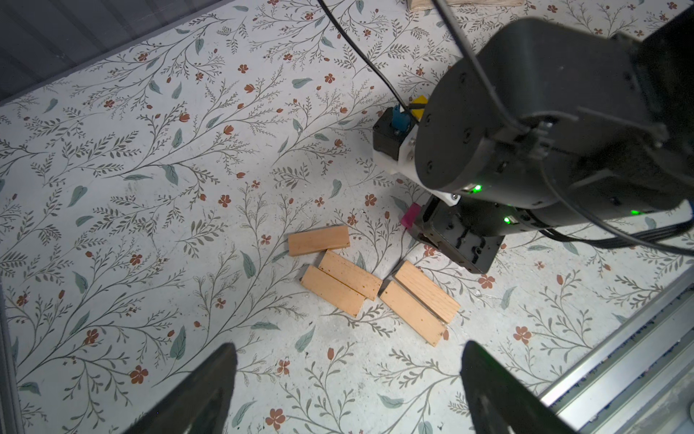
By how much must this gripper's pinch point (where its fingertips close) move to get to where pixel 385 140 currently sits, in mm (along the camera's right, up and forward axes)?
(34, 113, 120)

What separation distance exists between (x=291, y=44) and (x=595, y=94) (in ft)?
1.408

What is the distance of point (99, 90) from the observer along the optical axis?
1.266 feet

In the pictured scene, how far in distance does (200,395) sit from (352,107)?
360 mm

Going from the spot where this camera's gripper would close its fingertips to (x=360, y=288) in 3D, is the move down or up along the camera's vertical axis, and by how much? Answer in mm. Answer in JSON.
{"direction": "down", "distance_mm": 28}

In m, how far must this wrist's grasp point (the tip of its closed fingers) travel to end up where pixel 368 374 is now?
0.207

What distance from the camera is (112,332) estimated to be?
286 mm

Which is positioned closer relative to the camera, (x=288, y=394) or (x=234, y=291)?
(x=288, y=394)

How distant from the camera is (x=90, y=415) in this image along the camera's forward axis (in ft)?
0.863

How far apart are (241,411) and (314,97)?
38.8 centimetres

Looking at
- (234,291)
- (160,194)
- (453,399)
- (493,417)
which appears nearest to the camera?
(493,417)

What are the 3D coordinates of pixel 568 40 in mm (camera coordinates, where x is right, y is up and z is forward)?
(83, 62, 91)

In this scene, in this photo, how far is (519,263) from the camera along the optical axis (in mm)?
296

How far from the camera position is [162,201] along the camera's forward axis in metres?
0.330

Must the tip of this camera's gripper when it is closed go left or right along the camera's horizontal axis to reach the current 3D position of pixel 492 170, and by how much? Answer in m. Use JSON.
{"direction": "right", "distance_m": 0.061}

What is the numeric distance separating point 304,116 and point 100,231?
30.9 centimetres

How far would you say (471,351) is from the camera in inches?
3.46

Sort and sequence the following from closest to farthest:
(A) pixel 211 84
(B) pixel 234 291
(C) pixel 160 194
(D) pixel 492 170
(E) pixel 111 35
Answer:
1. (D) pixel 492 170
2. (B) pixel 234 291
3. (C) pixel 160 194
4. (A) pixel 211 84
5. (E) pixel 111 35

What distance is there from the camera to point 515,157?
9.8cm

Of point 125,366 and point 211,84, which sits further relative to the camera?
point 211,84

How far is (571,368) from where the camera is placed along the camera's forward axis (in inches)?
10.39

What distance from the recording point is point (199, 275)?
0.301 meters

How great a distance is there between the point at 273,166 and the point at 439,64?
29.8cm

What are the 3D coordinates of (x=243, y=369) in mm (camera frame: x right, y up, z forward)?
(-116, -160, 272)

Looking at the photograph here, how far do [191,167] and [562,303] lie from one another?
501mm

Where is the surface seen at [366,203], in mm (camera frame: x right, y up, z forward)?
(26, 16, 323)

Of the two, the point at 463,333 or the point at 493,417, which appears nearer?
the point at 493,417
